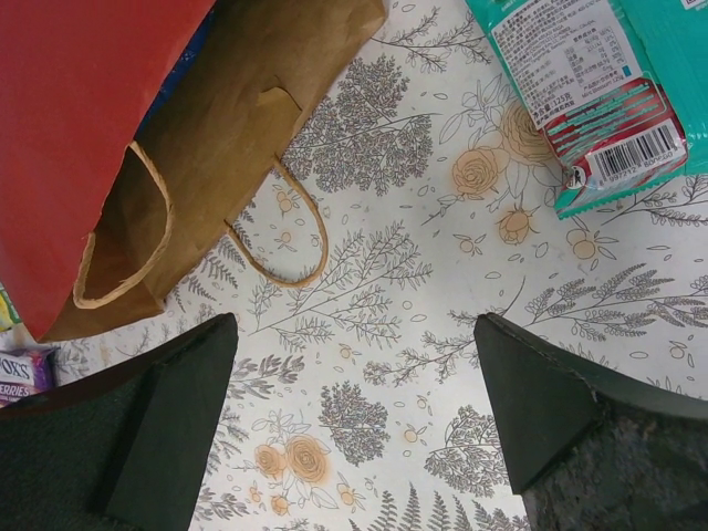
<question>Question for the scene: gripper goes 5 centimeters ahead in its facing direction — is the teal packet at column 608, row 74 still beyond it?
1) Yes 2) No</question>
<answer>1)</answer>
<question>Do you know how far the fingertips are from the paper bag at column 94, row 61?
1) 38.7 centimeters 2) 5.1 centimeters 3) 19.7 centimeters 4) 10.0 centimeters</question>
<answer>3)</answer>
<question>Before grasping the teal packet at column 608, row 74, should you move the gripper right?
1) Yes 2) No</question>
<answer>1)</answer>
